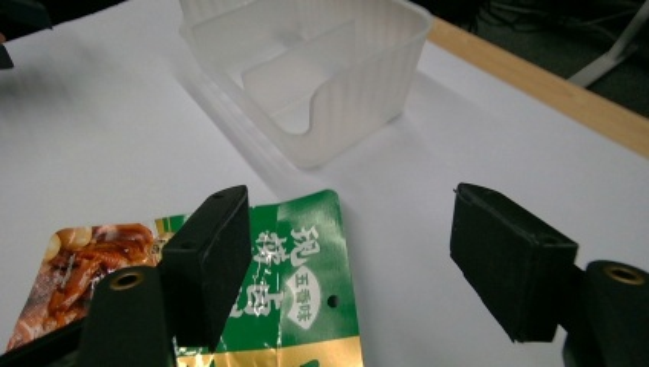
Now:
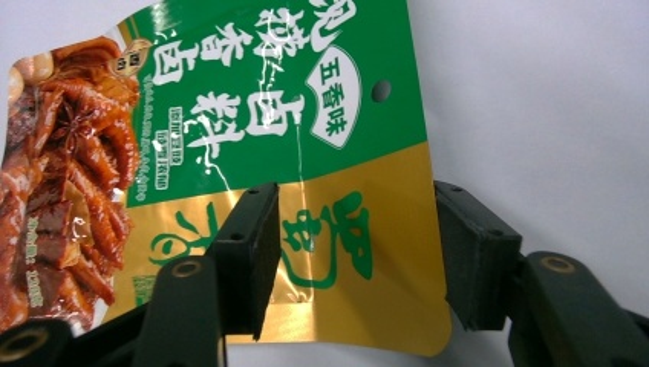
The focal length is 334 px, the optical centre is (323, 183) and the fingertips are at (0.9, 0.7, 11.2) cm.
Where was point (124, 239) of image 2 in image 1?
out of view
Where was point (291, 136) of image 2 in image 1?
[273, 317]
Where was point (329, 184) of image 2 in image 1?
[297, 352]
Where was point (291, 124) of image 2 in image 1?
[273, 308]
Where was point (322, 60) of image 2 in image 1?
[297, 272]
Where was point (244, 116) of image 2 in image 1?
[243, 300]
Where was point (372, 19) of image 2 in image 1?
[329, 257]
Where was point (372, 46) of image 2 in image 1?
[328, 272]
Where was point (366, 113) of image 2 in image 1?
[323, 312]
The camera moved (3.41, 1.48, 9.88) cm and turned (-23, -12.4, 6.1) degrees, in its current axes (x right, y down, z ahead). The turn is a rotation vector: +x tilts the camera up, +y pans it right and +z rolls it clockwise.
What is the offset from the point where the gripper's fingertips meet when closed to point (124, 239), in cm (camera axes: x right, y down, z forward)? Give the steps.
In image 1: out of view, so can't triangulate
Estimated depth ≈ 14.4 cm
Right of the camera = (x - centre x) × depth / focal length = (124 - 323) × 14.4 / 334 = -8.6 cm
Down from the camera = (y - centre y) × depth / focal length = (239 - 183) × 14.4 / 334 = 2.4 cm
From the fingertips = (right, down, depth) - fingertips = (-8.6, 2.4, 14.4) - (0.9, 0.7, 11.2) = (-9.5, 1.7, 3.2) cm
Between the fingers? no
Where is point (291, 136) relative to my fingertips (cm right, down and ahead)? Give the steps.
In image 1: (273, 317)
Lens distortion: small
With the camera's turn undone = (273, 317) rotated by (23, 12.4, -6.1) degrees = (354, 176)
Shift in x = 354 - 291 = 63 px
Pixels from centre = 354 - 323 = 31 px
Depth = (focal length × move right - pixels from centre × move ahead) / shift = (334 × 3.41 - 31 × 9.88) / 63 = (1138.94 - 306.28) / 63 = 832.66 / 63 = 13.2 cm
Right of the camera = (x - centre x) × depth / focal length = (291 - 323) × 13.2 / 334 = -1.3 cm
Down from the camera = (y - centre y) × depth / focal length = (136 - 183) × 13.2 / 334 = -1.9 cm
From the fingertips = (right, down, depth) - fingertips = (-1.3, -1.9, 13.2) - (0.9, 0.7, 11.2) = (-2.2, -2.6, 2.0) cm
Between the fingers? no
